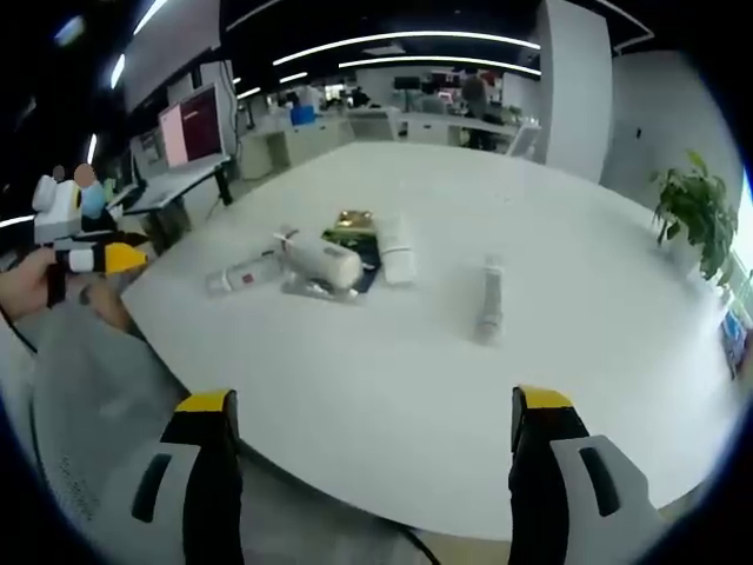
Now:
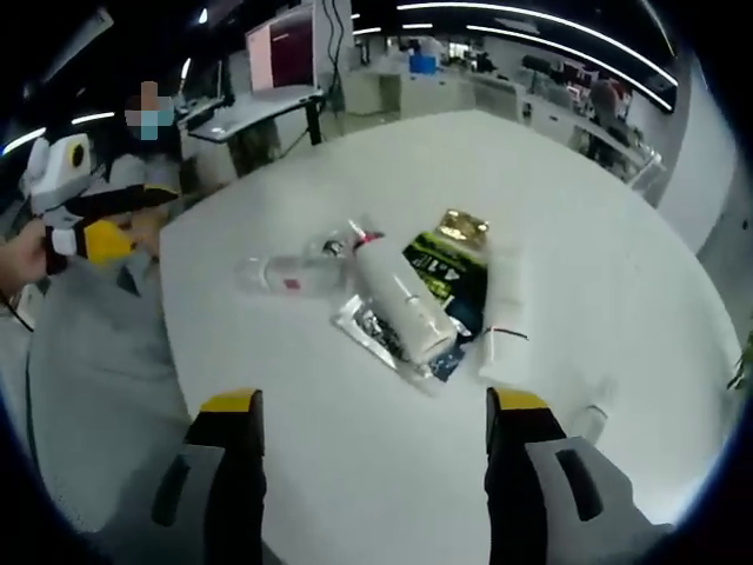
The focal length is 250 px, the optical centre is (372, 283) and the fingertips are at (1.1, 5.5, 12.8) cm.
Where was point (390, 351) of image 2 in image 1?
[325, 291]
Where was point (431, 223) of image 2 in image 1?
[331, 222]
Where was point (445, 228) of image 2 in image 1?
[341, 222]
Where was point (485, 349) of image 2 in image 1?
[384, 267]
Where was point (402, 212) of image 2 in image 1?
[310, 221]
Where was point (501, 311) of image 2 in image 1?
[389, 243]
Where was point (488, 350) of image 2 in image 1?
[385, 263]
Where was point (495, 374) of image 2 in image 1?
[395, 277]
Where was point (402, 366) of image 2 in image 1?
[336, 295]
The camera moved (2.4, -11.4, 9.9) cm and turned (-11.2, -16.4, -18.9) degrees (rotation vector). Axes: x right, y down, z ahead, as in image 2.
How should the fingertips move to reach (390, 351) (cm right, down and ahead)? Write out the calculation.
Match in image 1: (325, 291)
Lens distortion: small
Corrected for the turn = (325, 291) rotated by (11.2, 16.4, 18.9) degrees = (404, 239)
Shift in y = 239 − 351 = -112 px
Pixels from centre = 239 − 283 = -44 px
Depth = (focal length × move down − pixels from centre × move ahead) ÷ shift = (250 × (-11.4) − (-44) × 9.9) ÷ (-112) = (-2850 − (-435.6)) ÷ (-112) = -2414.4 ÷ (-112) = 21.6 cm
Right of the camera ≈ 1.5 cm
Down from the camera ≈ 6.0 cm
Offset = (right, down, depth) − fingertips = (1.5, 6.0, 21.6) − (1.1, 5.5, 12.8) = (0.4, 0.5, 8.8) cm
Between the fingers? no
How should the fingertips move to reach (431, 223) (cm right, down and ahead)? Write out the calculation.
Match in image 1: (331, 222)
Lens distortion: small
Corrected for the turn = (331, 222) rotated by (11.2, 16.4, 18.9) degrees = (434, 168)
Shift in y = 168 − 223 = -55 px
Pixels from centre = 168 − 283 = -115 px
Depth = (focal length × move down − pixels from centre × move ahead) ÷ shift = (250 × (-11.4) − (-115) × 9.9) ÷ (-55) = (-2850 − (-1138.5)) ÷ (-55) = -1711.5 ÷ (-55) = 31.1 cm
Right of the camera ≈ 7.5 cm
Down from the camera ≈ -7.8 cm
Offset = (right, down, depth) − fingertips = (7.5, -7.8, 31.1) − (1.1, 5.5, 12.8) = (6.4, -13.3, 18.3) cm
Between the fingers? no
